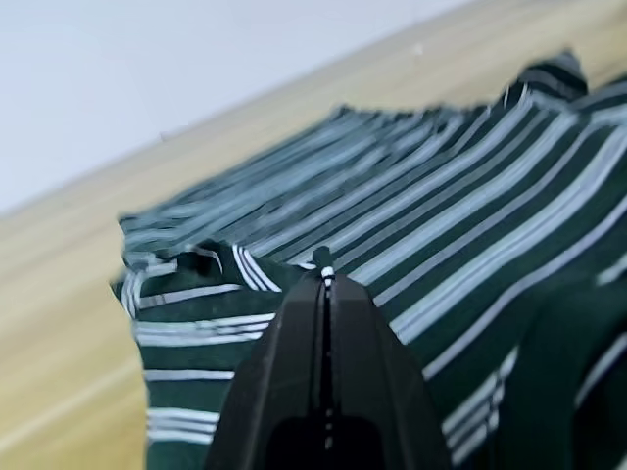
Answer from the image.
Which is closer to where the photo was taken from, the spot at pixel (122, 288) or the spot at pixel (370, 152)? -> spot at pixel (122, 288)
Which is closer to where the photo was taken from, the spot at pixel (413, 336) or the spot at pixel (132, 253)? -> spot at pixel (413, 336)
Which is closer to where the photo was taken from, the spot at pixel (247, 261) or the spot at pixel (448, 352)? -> spot at pixel (448, 352)
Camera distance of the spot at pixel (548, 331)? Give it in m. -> 0.10
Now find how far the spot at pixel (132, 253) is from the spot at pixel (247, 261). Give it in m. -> 0.14
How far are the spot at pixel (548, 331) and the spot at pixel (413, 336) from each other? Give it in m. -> 0.05
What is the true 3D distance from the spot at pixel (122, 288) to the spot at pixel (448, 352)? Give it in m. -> 0.20
